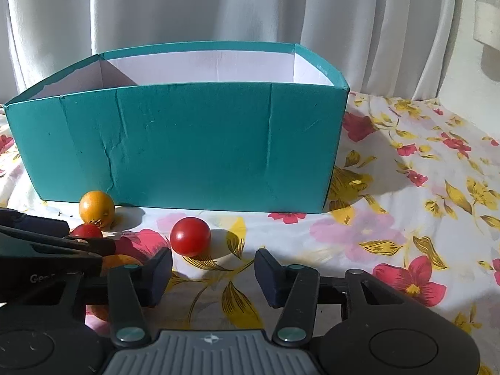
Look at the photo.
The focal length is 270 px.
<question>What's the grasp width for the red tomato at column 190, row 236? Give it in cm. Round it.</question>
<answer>3cm</answer>
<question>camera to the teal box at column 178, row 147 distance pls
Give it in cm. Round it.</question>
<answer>19cm</answer>
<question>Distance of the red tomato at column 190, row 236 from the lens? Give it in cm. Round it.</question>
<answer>19cm</answer>
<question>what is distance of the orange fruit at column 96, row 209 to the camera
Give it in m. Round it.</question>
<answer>0.20m</answer>
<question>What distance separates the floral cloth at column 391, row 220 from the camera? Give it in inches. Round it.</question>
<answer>8in</answer>
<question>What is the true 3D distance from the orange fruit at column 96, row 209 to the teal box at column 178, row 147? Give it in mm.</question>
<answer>81mm</answer>
